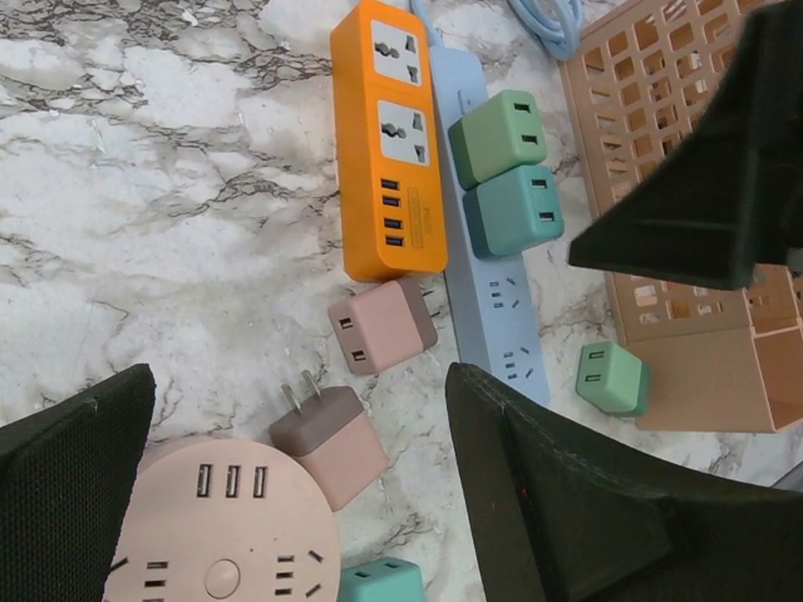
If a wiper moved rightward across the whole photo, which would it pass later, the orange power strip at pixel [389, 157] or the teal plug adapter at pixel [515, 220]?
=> the teal plug adapter
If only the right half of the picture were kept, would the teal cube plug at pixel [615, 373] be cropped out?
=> no
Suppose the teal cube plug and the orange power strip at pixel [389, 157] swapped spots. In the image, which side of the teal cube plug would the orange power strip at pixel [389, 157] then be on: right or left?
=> right
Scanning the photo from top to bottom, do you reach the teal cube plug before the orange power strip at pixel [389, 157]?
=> no
